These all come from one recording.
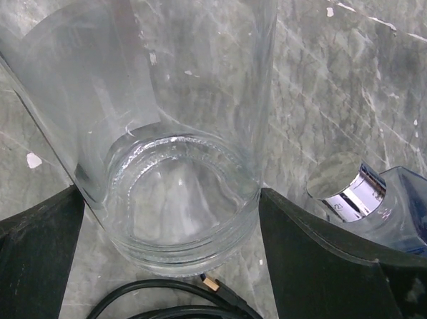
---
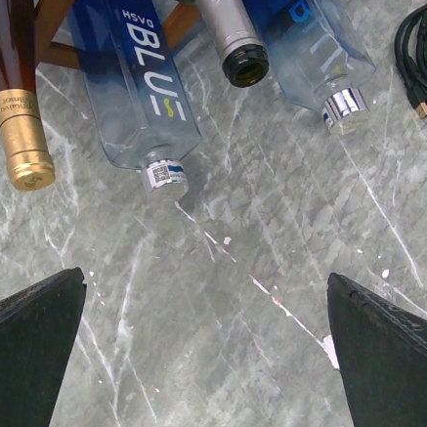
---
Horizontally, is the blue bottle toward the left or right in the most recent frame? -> left
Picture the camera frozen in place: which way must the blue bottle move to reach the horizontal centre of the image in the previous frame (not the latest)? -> left
